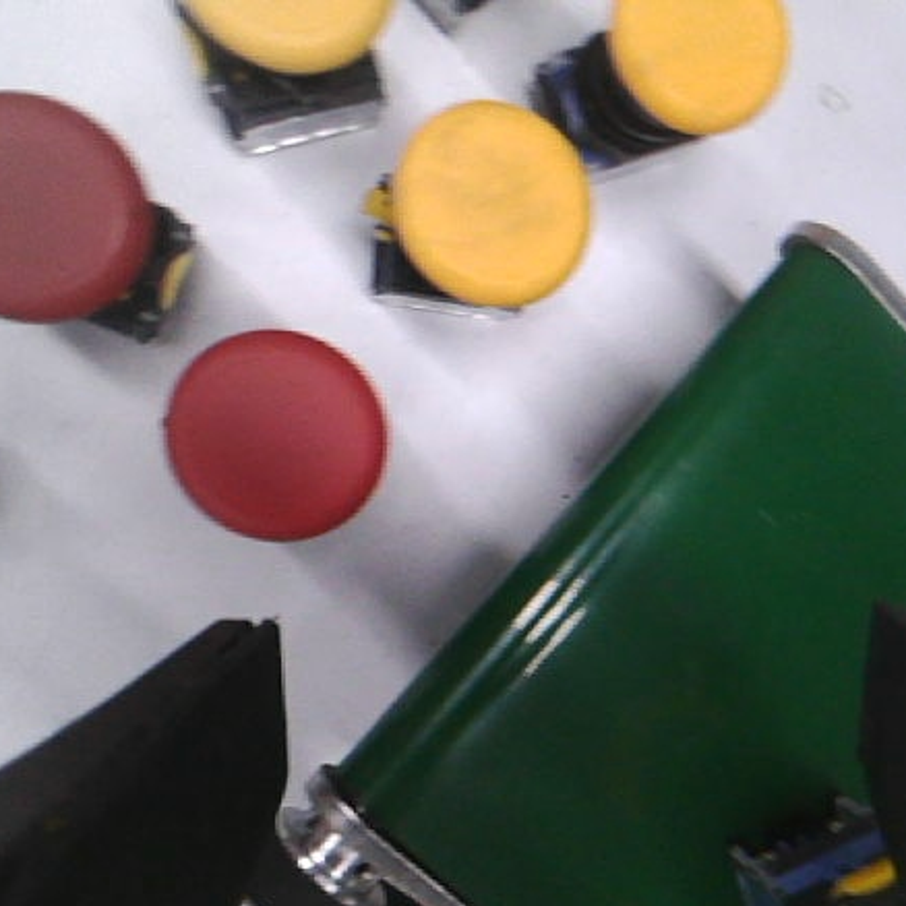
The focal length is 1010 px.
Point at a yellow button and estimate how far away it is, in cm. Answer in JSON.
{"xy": [700, 63], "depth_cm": 20.4}
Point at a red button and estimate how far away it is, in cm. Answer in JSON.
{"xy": [32, 216], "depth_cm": 16.9}
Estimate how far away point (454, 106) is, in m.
0.190
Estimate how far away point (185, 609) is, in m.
0.250
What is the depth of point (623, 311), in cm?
27.7
